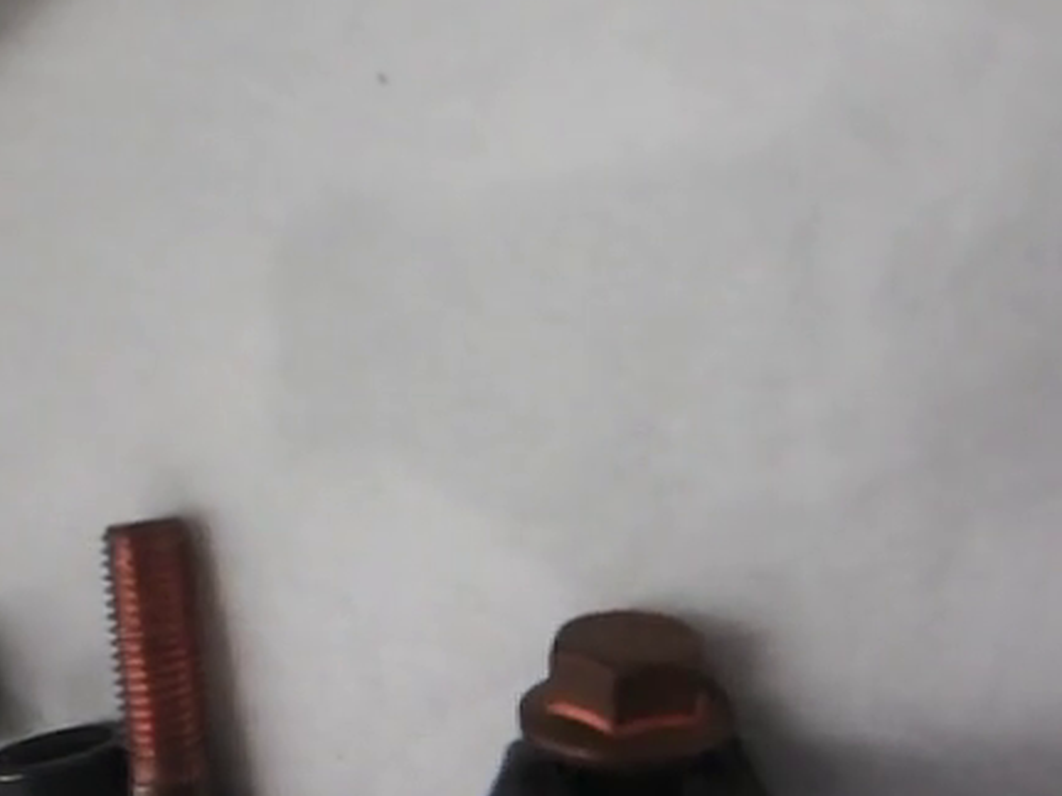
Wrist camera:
Would the bolt seen at (624, 681) go between two walls 4 centimetres apart?

Yes

